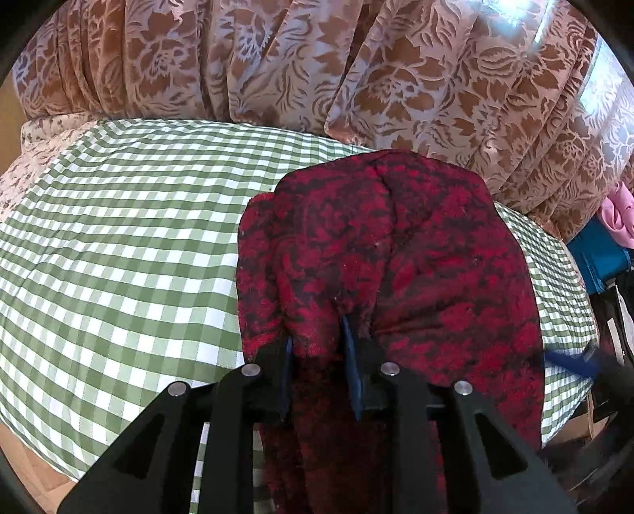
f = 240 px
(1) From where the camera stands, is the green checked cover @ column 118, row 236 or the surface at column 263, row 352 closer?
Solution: surface at column 263, row 352
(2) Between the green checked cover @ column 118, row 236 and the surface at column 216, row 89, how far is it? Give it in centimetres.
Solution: 32.6
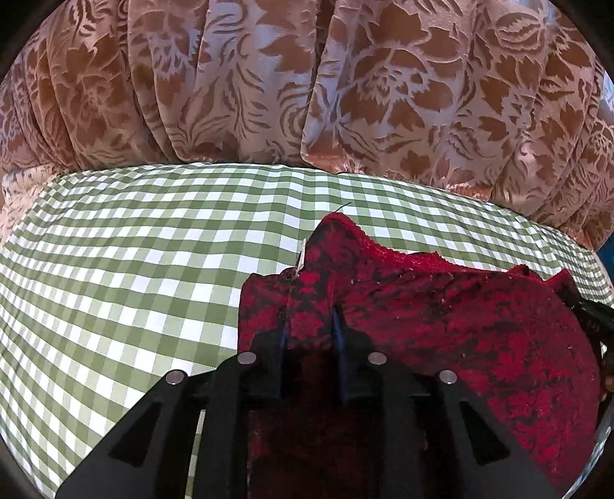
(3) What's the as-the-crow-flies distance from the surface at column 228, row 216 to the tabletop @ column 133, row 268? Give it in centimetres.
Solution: 10.2
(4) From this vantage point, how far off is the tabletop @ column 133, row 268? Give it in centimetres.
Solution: 16.3
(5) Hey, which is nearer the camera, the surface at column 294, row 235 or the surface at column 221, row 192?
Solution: surface at column 294, row 235
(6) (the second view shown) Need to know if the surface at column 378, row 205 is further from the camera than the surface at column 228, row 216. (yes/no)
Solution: yes
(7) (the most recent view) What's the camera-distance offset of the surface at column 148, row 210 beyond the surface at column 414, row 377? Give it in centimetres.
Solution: 14.4
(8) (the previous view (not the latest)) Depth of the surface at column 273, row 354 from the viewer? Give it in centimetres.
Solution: 8.7
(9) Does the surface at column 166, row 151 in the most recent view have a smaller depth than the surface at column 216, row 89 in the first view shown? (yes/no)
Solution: yes
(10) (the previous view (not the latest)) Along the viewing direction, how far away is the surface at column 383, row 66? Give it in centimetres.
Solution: 33.0
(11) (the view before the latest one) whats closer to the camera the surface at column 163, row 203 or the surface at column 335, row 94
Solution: surface at column 163, row 203
